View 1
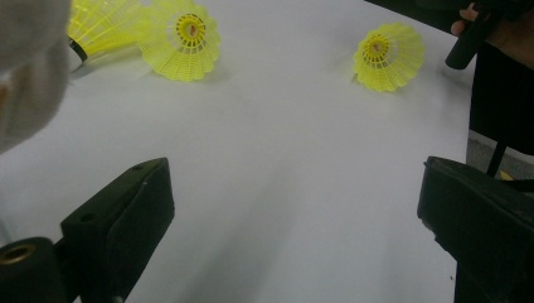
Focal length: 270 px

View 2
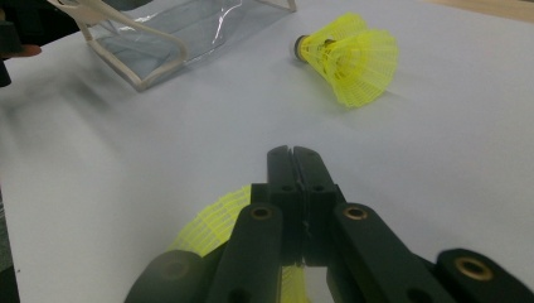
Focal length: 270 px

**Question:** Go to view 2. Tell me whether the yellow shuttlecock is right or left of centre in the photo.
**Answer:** right

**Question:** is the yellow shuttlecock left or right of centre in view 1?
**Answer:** right

